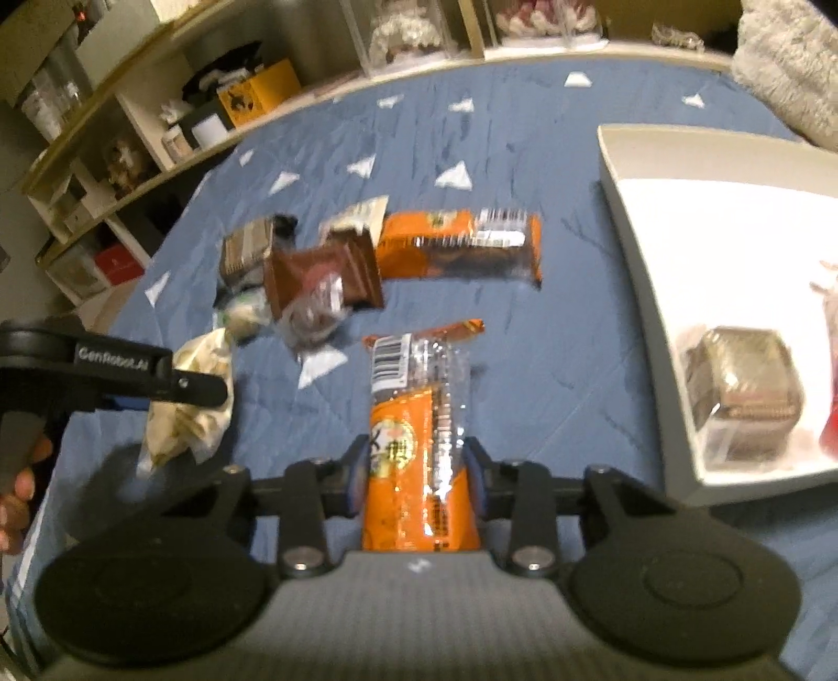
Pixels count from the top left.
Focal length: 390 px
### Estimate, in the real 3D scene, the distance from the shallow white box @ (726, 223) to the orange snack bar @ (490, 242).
About 19.6 cm apart.

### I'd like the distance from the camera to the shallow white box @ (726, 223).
About 22.0 cm from the camera.

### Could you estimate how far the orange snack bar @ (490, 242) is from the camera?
24.5 cm from the camera.

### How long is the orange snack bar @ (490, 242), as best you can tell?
I make the orange snack bar @ (490, 242) about 11.2 cm.

